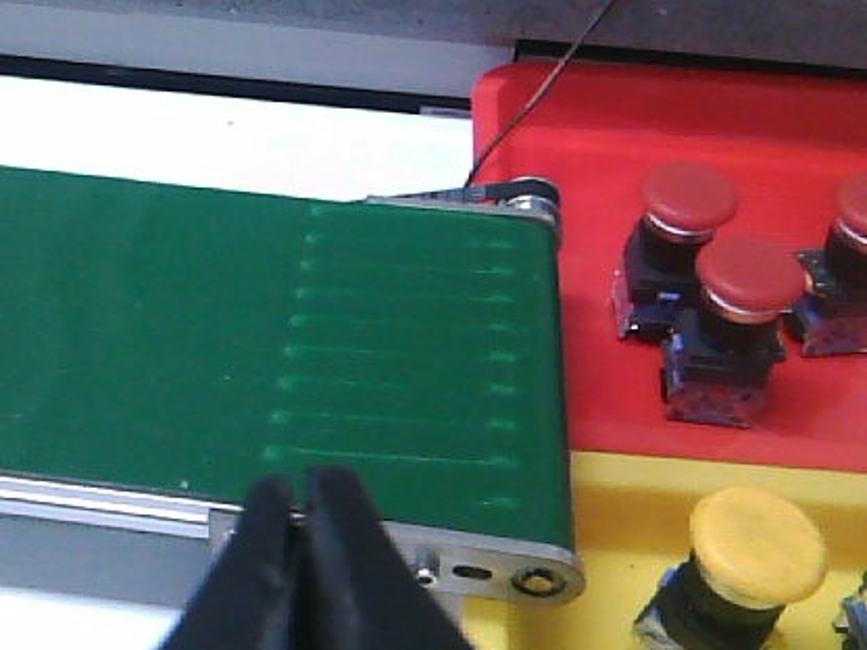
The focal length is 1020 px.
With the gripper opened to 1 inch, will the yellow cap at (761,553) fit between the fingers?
No

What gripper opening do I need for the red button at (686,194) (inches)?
1.4

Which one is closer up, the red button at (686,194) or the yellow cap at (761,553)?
yellow cap

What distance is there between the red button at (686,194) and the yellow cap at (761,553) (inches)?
6.4

